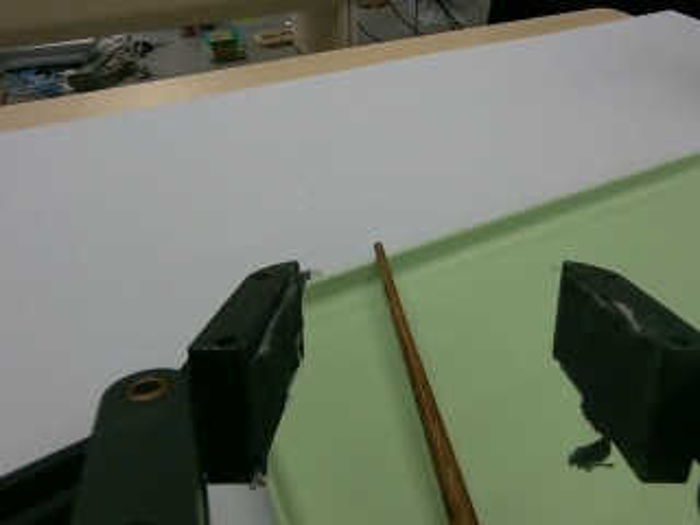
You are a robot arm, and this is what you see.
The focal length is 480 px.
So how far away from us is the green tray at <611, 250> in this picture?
26.1cm
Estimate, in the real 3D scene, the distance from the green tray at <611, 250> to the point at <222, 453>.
25.6cm
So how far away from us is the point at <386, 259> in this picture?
24.7cm
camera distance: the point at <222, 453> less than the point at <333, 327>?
yep
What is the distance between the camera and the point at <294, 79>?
42.5cm
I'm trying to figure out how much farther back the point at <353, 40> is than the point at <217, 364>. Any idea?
161.4cm
